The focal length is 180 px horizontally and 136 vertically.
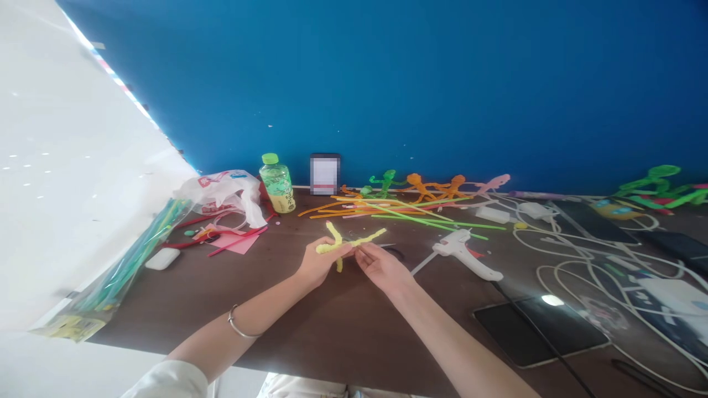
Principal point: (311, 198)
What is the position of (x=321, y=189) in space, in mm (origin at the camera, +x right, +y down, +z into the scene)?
(32, -35, 543)

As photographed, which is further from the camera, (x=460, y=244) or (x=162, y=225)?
(x=162, y=225)

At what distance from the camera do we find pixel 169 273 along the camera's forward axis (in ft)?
1.162

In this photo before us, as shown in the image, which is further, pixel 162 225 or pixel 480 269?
pixel 162 225

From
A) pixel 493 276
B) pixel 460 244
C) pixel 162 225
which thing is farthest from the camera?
pixel 162 225

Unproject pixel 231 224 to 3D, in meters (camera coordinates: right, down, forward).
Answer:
(-0.204, 0.088, 0.449)

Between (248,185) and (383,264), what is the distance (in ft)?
1.075

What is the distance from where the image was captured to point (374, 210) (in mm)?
465

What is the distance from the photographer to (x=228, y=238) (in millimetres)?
415

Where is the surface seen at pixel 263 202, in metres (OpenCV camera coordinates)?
(-0.137, 0.014, 0.504)

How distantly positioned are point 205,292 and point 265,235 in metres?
0.172

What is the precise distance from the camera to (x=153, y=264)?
361mm

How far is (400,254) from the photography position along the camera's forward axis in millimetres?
368

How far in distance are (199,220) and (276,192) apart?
252mm

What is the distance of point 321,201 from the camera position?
530 millimetres

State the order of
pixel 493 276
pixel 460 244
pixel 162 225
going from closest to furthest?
pixel 493 276, pixel 460 244, pixel 162 225

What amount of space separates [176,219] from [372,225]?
1.553 feet

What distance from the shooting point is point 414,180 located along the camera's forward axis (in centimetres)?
46.7

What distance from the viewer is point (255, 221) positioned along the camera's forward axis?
0.373m

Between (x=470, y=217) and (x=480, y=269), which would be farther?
(x=470, y=217)

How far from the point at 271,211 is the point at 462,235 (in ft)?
1.473

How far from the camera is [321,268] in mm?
290

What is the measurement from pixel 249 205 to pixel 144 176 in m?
0.289
